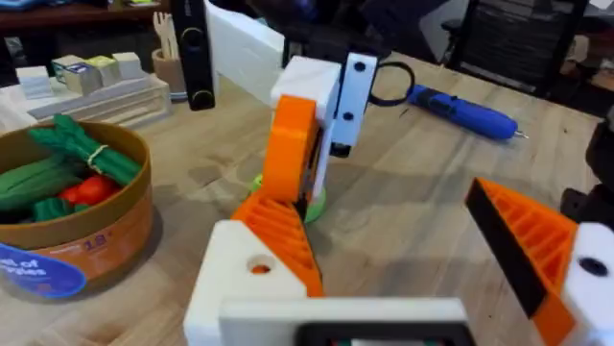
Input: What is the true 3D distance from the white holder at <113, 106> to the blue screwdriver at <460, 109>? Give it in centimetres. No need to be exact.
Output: Roughly 57 centimetres.
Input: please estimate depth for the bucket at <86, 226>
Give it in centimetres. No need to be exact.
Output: It's about 25 centimetres away.
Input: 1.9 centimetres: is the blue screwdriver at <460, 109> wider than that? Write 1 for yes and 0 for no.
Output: 1
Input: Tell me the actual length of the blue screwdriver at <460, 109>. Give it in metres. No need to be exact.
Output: I'd say 0.20 metres.
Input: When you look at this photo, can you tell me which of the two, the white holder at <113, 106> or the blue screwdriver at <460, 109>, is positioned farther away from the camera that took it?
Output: The blue screwdriver, it's more distant.
